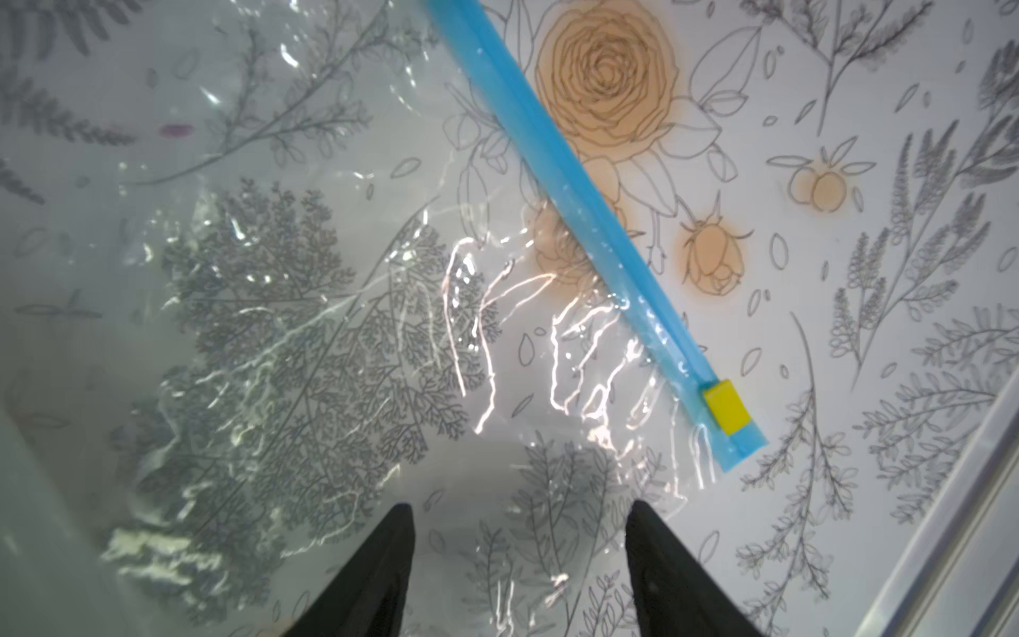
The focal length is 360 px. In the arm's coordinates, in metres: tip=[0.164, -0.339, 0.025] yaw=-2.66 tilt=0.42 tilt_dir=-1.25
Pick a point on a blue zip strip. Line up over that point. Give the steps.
Blue zip strip: at (486, 60)
Going straight down, the gripper lands at: (513, 496)
Error right in the image ≈ -0.006 m
Error up in the image ≈ 0.113 m
Image right, in the arm's axes = (cos(yaw), sin(yaw)) = (cos(-2.66), sin(-2.66)) = (-0.886, -0.463)
Image up, in the arm's axes = (-sin(yaw), cos(yaw)) = (0.463, -0.886)
Move = error right × image right + error up × image up = -0.006 × (-0.886, -0.463) + 0.113 × (0.463, -0.886) = (0.058, -0.097) m
New position = tip + move = (0.164, -0.339) + (0.058, -0.097) = (0.222, -0.436) m
Distance to move = √(0.058² + (-0.097)²) = 0.113 m
Lined up before the move (within 0.02 m)? 0.113 ≥ 0.02, so no
